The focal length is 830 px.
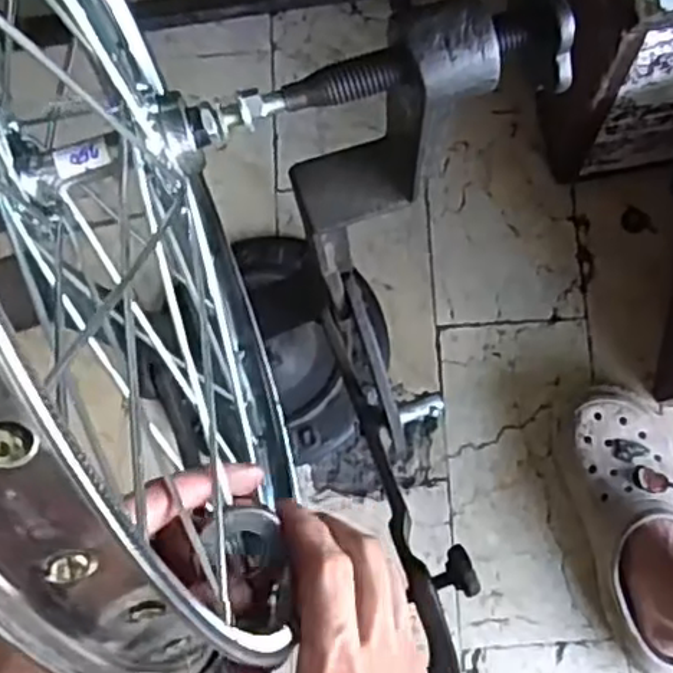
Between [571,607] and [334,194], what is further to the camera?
[571,607]

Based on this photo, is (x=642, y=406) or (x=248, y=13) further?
(x=248, y=13)

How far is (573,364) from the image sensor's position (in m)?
0.789

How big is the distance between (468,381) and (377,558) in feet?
1.528

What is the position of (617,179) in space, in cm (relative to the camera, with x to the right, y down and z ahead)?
(28.8, -16.1, 81.9)

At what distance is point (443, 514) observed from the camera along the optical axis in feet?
2.552

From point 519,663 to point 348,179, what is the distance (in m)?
0.501

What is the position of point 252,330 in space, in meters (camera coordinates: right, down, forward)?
(-0.052, -0.004, 0.533)

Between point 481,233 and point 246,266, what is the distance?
0.769 ft

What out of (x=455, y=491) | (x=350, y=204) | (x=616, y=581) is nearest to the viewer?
(x=350, y=204)

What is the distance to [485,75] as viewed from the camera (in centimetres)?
34.6

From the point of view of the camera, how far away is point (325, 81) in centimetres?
35.2

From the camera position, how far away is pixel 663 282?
79.0cm

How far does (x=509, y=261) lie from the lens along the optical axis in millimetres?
812

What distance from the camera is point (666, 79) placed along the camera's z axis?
2.054 ft

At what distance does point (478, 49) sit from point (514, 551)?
0.538 m

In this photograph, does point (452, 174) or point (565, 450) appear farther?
point (452, 174)

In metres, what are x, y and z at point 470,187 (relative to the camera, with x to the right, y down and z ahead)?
(0.138, -0.151, 0.827)

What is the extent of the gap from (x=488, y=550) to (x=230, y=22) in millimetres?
601

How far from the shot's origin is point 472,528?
77.0 cm

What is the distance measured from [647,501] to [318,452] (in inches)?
11.86

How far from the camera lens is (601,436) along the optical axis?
0.720 metres

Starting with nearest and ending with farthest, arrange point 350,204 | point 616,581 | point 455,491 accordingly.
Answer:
point 350,204
point 616,581
point 455,491
